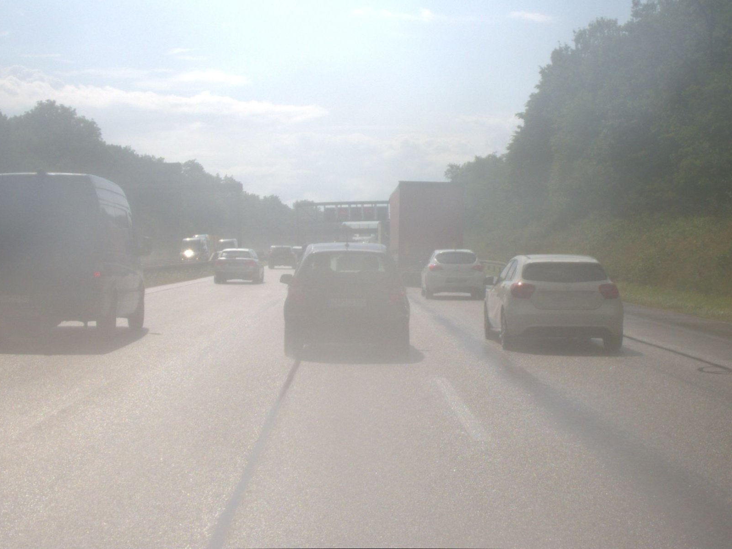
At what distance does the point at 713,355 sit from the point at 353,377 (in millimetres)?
6667

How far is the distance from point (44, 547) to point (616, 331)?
15.4 meters

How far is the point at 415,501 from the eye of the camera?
948cm

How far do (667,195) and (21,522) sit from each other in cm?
6776

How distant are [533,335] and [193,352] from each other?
483cm

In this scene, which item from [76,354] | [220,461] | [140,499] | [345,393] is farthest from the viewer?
[76,354]

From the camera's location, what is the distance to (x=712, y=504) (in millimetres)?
9547

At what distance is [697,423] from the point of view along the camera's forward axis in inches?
545

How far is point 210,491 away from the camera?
9801mm

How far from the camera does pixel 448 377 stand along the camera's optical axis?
1816cm

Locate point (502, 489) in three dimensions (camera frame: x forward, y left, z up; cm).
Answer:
(1001, -87, -136)

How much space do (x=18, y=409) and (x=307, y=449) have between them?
4078 millimetres

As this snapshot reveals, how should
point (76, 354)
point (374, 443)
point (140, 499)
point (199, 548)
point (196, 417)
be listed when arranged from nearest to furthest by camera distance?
point (199, 548), point (140, 499), point (374, 443), point (196, 417), point (76, 354)

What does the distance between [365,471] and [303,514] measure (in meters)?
1.73

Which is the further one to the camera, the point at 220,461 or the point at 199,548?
the point at 220,461

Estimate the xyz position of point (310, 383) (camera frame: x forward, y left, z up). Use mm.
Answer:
(17379, 609, -1200)

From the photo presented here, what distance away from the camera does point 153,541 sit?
8246 mm

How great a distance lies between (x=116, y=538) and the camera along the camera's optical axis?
8221 mm

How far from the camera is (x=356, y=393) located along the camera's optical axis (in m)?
16.1

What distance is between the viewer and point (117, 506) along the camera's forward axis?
918cm

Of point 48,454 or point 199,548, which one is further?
point 48,454

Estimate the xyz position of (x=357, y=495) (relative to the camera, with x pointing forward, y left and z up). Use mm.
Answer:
(9676, 51, -1355)

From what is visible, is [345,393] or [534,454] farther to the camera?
[345,393]
